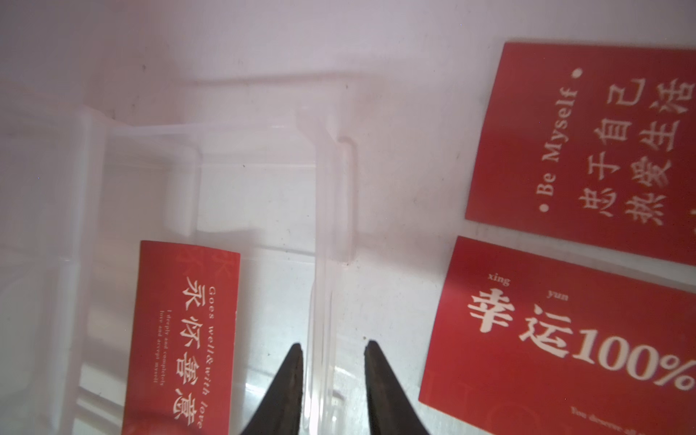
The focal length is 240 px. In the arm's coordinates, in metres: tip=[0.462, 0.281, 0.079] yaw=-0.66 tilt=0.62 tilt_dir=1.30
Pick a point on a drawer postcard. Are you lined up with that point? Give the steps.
Drawer postcard: pixel (187, 338)
Going straight down, the gripper lands at: (363, 311)
Offset right in the picture ≈ -0.129 m
Offset up in the picture ≈ -0.025 m
Picture right, in the arm's axes = (cos(yaw), sin(yaw)) = (cos(-0.66), sin(-0.66)) = (0.790, -0.613)
Picture up, in the arm's axes = (-sin(yaw), cos(yaw)) = (0.613, 0.790)
Move = offset right · picture right + offset up · picture up = -0.129 · (0.790, -0.613) + (-0.025) · (0.613, 0.790) = (-0.117, 0.059) m
New position = tip + move = (0.462, 0.281) + (-0.117, 0.059) = (0.345, 0.340) m
Length of the move = √((-0.117)² + 0.059²) = 0.131 m
Lined up (within 0.02 m)? 0.131 ≥ 0.02, so no
